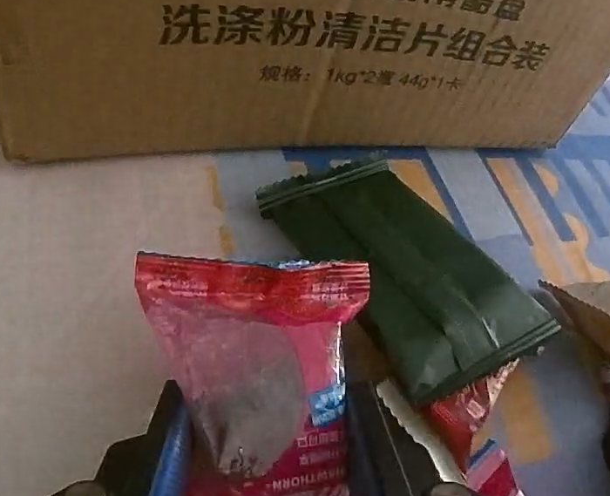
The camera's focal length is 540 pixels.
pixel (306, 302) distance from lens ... 11.2 centimetres
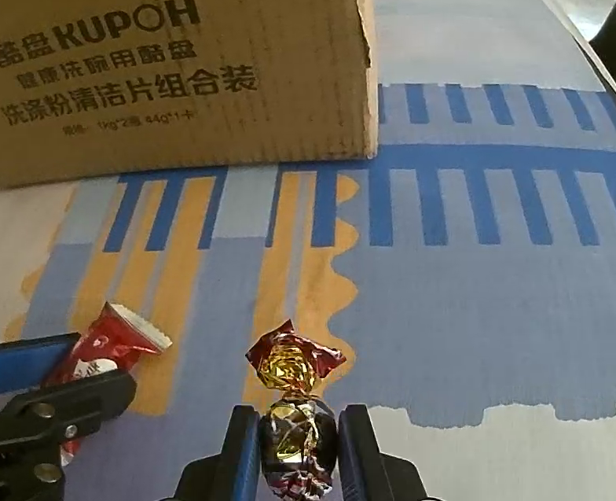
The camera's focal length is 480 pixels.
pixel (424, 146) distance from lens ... 22.8 centimetres
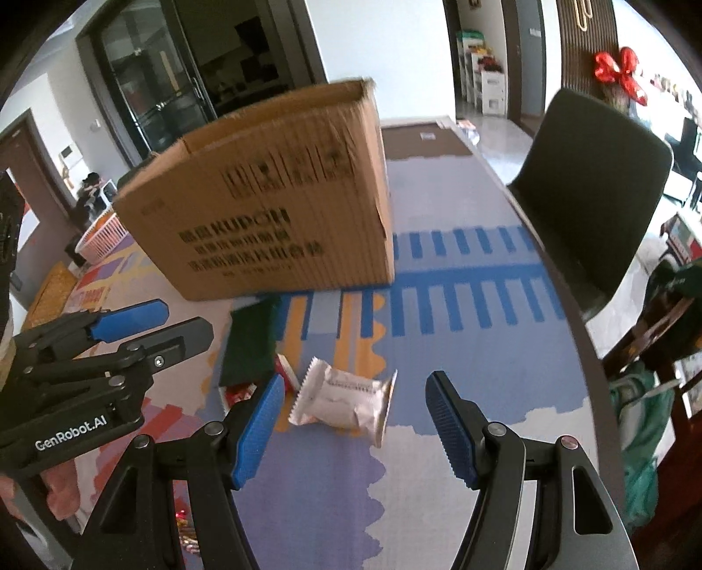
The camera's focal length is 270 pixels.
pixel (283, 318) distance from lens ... 23.3 centimetres
